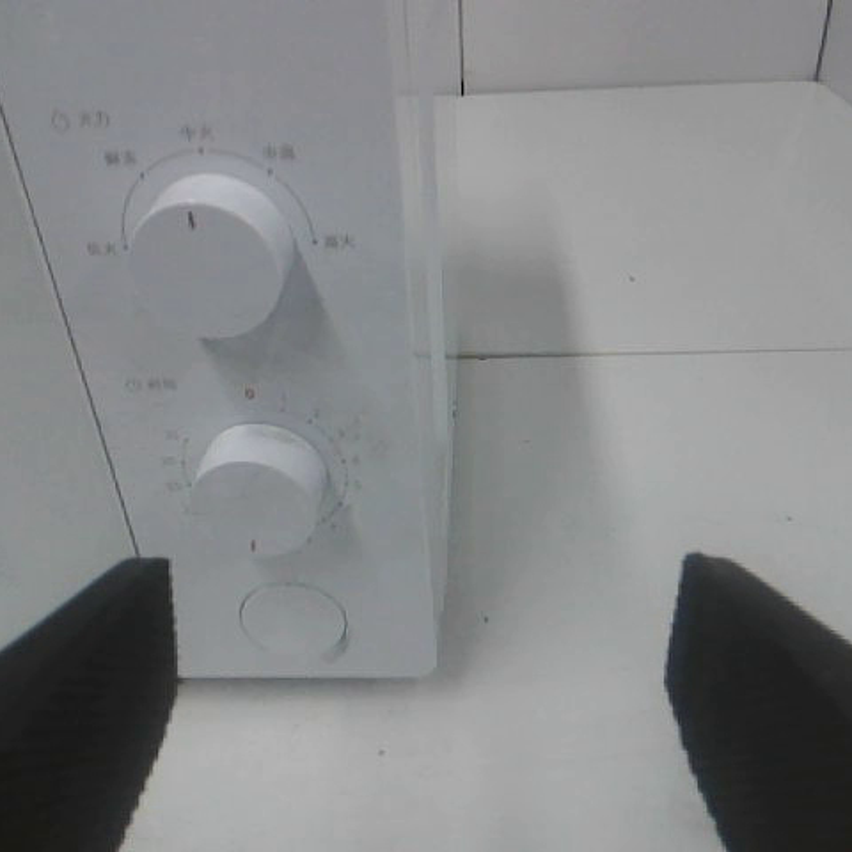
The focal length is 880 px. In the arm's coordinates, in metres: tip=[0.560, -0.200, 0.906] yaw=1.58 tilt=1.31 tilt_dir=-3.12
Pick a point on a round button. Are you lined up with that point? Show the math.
Round button: pixel (291, 618)
Where the gripper would land, going straight down: below the picture
Error right in the picture ≈ -0.045 m
Error up in the picture ≈ 0.119 m
Picture right, in the arm's axes = (cos(yaw), sin(yaw)) = (cos(1.58), sin(1.58)) = (-0.009, 1.000)
Picture up, in the arm's axes = (-sin(yaw), cos(yaw)) = (-1.000, -0.009)
Move = error right × picture right + error up × picture up = -0.045 × (-0.009, 1.000) + 0.119 × (-1.000, -0.009) = (-0.119, -0.046) m
Goal = tip + move = (0.560, -0.200) + (-0.119, -0.046) = (0.441, -0.246) m
Length of the move = √((-0.119)² + (-0.046)²) = 0.128 m
Lined up (within 0.02 m)? 0.128 ≥ 0.02, so no
